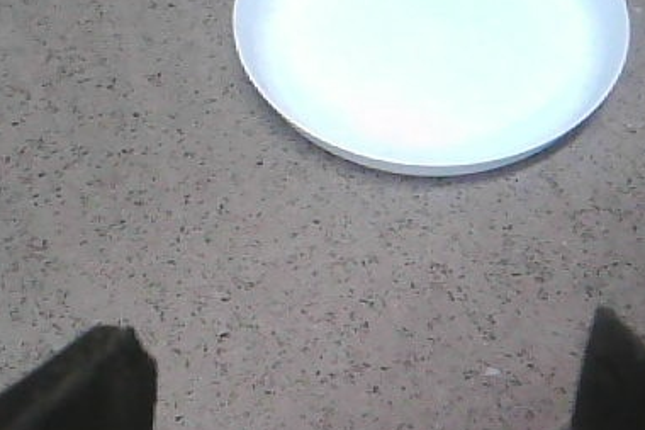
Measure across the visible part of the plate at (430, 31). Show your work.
Physical span ≈ 18.1 cm
Edges: (235, 30), (628, 30)
Span in the image = 628 - 235 = 393 px
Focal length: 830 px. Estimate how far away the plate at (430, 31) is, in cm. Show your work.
Distance = focal length · physical span / span in the image = 830 · 18.1 / 393 = 38.2 cm
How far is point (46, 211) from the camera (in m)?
0.350
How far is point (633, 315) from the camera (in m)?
0.321
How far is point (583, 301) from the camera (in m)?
0.325
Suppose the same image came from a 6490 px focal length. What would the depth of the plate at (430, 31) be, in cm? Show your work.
Distance = focal length · physical span / span in the image = 6490 · 18.1 / 393 = 298.9 cm
